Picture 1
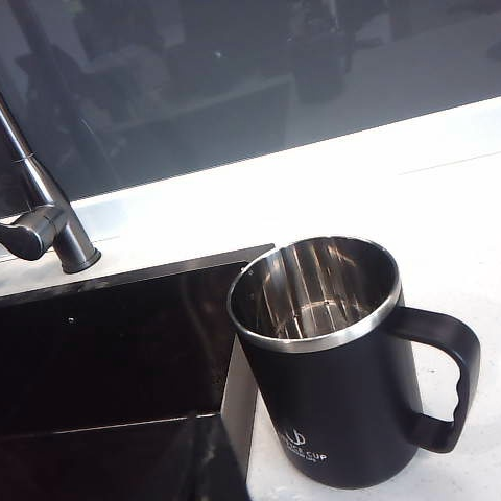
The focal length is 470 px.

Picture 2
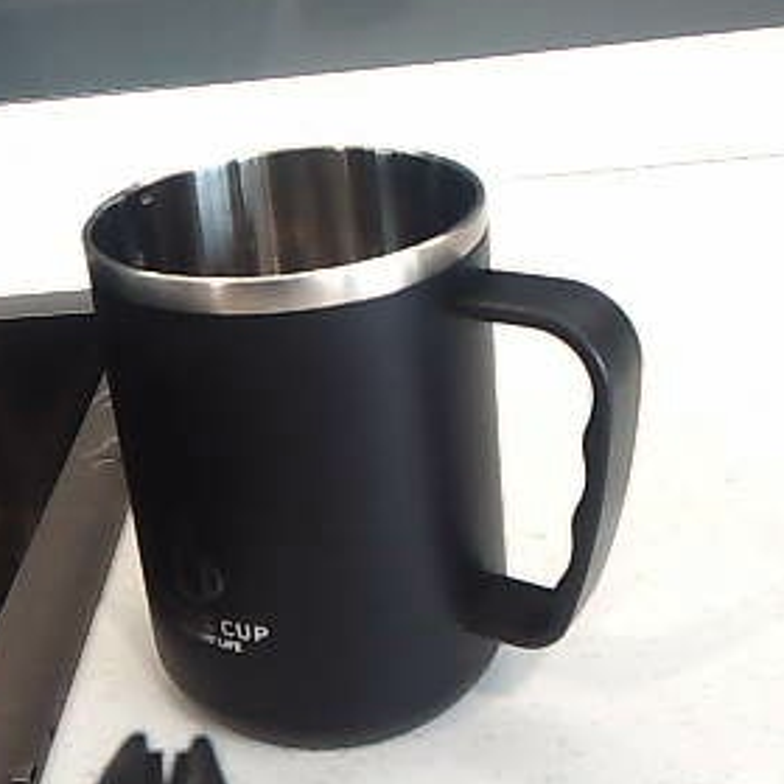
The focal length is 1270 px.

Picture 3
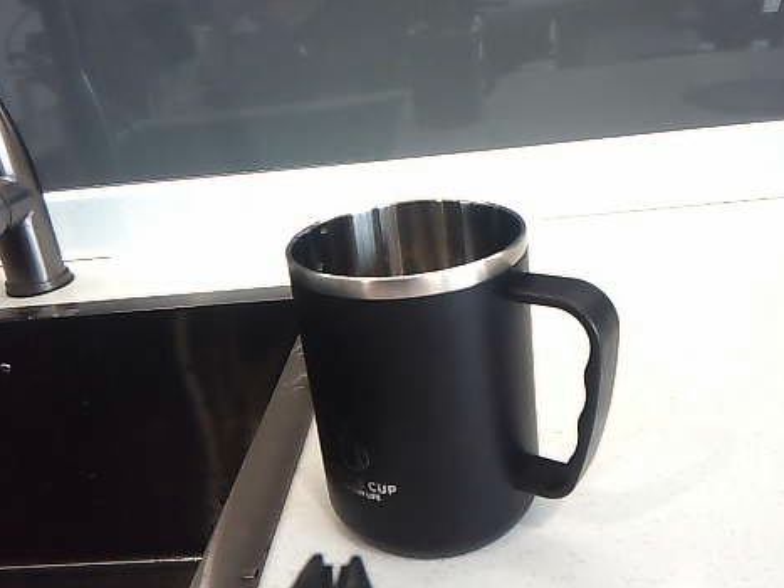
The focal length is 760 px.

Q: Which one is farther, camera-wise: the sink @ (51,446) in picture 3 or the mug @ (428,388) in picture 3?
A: the sink
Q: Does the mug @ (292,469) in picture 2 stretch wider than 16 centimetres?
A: nope
